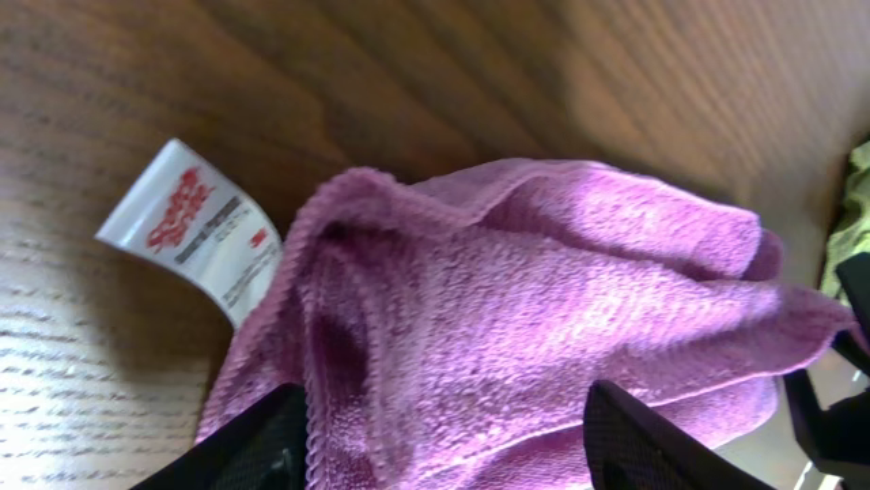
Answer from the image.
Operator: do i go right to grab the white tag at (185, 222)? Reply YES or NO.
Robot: NO
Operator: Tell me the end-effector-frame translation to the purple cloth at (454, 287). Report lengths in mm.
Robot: Travel 5 mm right, 11 mm up and 29 mm forward.
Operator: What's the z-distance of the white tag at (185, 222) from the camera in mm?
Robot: Depth: 88 mm.
